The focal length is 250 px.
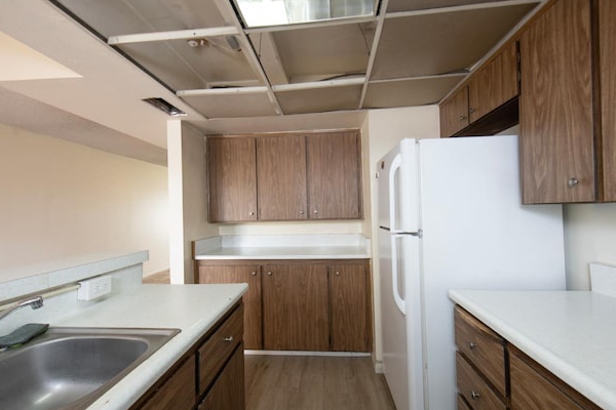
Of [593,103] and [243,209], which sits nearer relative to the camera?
[593,103]

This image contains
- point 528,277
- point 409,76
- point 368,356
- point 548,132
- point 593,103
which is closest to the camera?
point 593,103

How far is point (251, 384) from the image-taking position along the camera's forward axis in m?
1.96

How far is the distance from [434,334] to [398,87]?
1.56 metres

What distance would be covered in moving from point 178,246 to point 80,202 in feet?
9.73

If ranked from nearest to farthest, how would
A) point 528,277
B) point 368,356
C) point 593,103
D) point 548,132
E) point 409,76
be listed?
point 593,103 < point 548,132 < point 528,277 < point 409,76 < point 368,356

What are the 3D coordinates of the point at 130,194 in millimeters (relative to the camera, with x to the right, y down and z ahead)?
(-3533, -213, 4976)

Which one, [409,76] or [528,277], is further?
[409,76]

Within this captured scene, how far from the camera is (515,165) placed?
1.23 meters

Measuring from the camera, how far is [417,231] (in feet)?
4.26

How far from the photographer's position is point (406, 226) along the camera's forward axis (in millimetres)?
1321

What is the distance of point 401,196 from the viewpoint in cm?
134

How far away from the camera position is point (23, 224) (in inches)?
124

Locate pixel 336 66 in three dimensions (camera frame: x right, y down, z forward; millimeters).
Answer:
(203, -997, 1819)

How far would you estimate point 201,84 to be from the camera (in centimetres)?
189

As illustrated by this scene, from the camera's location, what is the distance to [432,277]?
4.11 feet

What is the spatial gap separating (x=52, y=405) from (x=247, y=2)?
1.61 m

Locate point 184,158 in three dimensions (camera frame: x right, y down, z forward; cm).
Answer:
(-115, -43, 234)

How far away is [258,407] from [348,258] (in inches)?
51.0

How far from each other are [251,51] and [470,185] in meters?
1.32

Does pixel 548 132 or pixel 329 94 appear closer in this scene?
pixel 548 132

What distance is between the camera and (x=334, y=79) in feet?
5.57

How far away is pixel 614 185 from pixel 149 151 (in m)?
4.98
